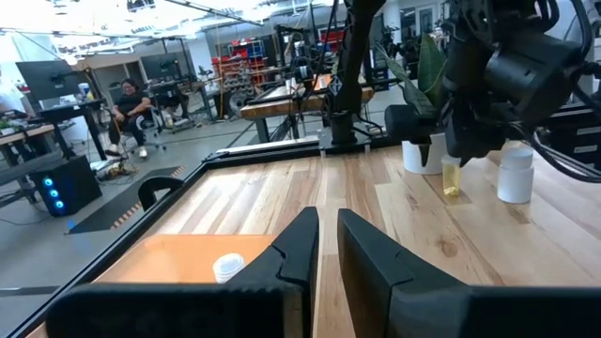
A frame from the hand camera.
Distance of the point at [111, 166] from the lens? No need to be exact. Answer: 405 cm, roughly.
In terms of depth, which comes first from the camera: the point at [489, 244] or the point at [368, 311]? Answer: the point at [368, 311]
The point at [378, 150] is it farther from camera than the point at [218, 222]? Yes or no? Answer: Yes
